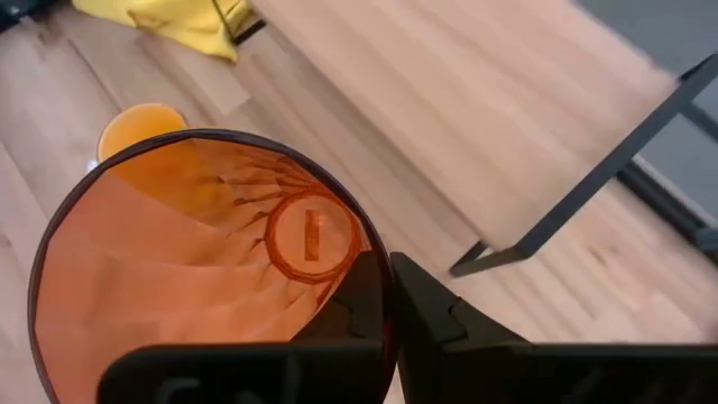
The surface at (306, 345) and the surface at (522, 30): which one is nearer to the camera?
The surface at (306, 345).
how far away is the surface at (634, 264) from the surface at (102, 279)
~0.461 meters.
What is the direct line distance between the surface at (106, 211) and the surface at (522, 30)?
~0.302 meters.
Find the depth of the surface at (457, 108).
~0.266 meters.
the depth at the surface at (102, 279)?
~0.121 meters.
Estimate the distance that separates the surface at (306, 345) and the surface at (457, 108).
~0.257 meters.
